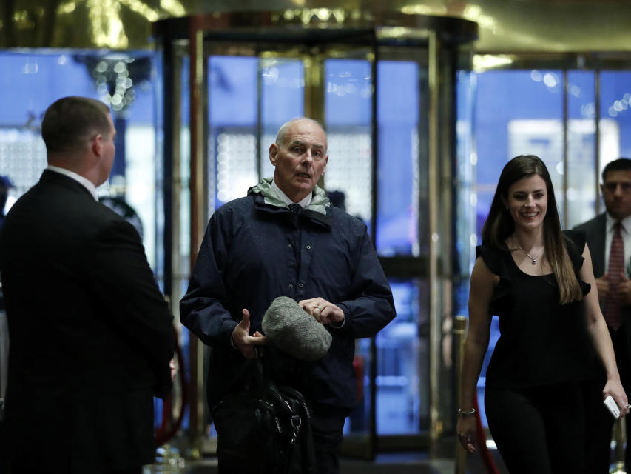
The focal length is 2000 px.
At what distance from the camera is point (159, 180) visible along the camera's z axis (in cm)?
1427

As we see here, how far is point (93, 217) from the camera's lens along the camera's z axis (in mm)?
5847

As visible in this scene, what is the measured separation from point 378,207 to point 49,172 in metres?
8.20

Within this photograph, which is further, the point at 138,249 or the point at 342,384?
the point at 342,384

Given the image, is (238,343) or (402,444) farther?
(402,444)

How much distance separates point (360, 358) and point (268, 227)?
665 centimetres

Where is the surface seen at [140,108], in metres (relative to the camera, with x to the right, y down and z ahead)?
(-1.26, -0.93, 14.42)

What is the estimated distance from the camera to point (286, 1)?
44.3 feet

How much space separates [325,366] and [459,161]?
23.5 ft

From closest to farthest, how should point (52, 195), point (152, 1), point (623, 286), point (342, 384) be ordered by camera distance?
point (52, 195)
point (342, 384)
point (623, 286)
point (152, 1)

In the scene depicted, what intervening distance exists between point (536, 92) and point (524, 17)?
58 cm

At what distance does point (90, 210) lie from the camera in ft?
19.3

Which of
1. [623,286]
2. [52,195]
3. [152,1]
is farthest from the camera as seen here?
[152,1]

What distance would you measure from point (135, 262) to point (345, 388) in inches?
57.5

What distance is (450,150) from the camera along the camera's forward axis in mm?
14112

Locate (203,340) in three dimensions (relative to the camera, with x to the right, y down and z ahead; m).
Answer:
(-0.40, 0.36, 7.03)

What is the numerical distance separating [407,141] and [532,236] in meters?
6.54

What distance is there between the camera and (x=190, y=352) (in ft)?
45.3

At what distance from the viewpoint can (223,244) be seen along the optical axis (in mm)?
7291

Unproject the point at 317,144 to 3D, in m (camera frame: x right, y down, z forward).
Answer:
(0.01, -0.34, 7.39)

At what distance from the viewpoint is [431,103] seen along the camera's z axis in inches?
553

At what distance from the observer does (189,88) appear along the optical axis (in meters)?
13.8

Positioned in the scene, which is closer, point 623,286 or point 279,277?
point 279,277
